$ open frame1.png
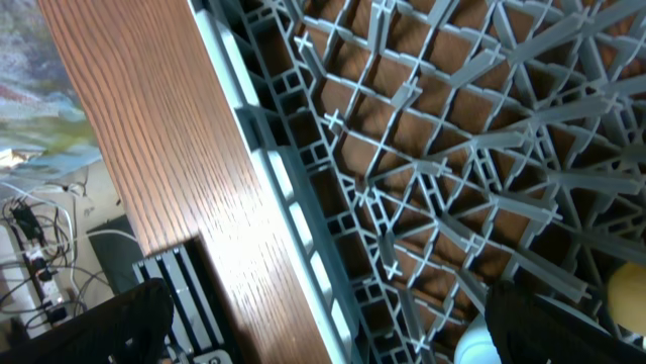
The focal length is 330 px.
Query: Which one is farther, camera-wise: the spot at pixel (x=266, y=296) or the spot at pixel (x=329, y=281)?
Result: the spot at pixel (x=266, y=296)
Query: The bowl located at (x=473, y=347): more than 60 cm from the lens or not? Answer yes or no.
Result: no
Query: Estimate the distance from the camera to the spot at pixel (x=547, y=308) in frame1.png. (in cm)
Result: 7 cm
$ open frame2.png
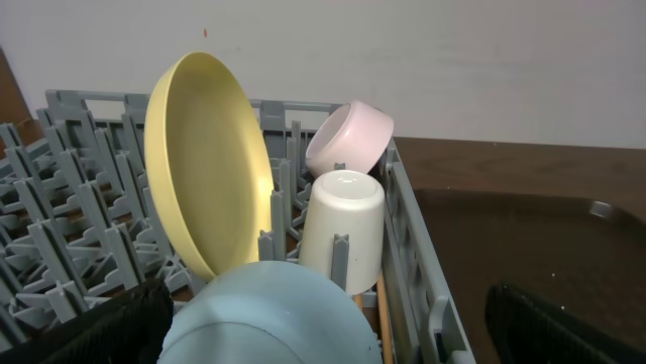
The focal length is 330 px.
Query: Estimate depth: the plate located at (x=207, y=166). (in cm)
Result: 28 cm
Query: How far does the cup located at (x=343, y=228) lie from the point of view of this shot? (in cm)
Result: 25 cm
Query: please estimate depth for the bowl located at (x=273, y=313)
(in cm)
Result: 14 cm
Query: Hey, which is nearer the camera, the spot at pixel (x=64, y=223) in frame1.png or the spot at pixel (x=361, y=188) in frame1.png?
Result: the spot at pixel (x=361, y=188) in frame1.png
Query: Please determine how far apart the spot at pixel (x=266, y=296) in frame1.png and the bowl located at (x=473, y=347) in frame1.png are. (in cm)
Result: 19 cm
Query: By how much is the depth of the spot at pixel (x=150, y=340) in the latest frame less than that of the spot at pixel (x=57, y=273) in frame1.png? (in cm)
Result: 125 cm
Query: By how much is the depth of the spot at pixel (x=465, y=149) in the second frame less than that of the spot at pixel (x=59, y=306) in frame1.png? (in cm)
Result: 75 cm
